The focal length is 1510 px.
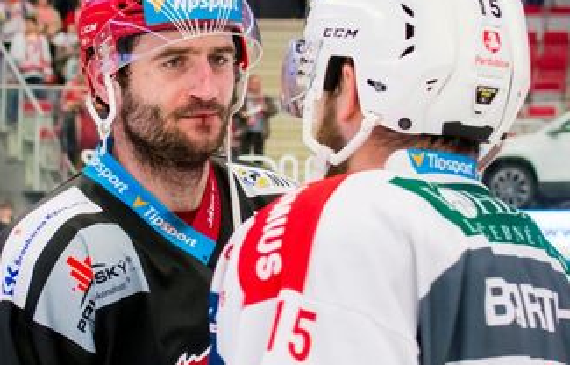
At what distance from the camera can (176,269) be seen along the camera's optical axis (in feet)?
5.91

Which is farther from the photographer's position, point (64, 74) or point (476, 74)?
point (64, 74)

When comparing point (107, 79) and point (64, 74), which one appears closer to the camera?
point (107, 79)

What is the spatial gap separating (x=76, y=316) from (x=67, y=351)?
0.04 meters

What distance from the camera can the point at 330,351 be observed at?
3.64 ft

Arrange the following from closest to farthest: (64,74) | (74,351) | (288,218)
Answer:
(288,218), (74,351), (64,74)

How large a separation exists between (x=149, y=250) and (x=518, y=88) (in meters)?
0.59

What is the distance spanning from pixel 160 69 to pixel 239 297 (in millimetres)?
759

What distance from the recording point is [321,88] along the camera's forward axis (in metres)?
1.40

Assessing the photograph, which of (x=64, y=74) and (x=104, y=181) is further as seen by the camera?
(x=64, y=74)

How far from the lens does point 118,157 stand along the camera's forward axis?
191 cm

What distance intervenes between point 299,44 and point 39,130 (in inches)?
331

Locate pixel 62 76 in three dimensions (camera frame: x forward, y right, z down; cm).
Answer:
(1197, -176, -84)

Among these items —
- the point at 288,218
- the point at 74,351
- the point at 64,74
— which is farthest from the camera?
the point at 64,74

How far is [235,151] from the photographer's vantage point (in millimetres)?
10484

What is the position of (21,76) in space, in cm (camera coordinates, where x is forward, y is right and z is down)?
(1087, -189, -76)

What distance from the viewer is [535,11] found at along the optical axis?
14084 mm

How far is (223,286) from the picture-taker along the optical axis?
1245 mm

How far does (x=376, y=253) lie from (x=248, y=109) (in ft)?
31.6

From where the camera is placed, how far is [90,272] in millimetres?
1726

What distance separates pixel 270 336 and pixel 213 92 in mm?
814

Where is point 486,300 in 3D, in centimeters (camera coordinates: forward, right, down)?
(120, 16, 9)

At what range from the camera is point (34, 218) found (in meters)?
1.78
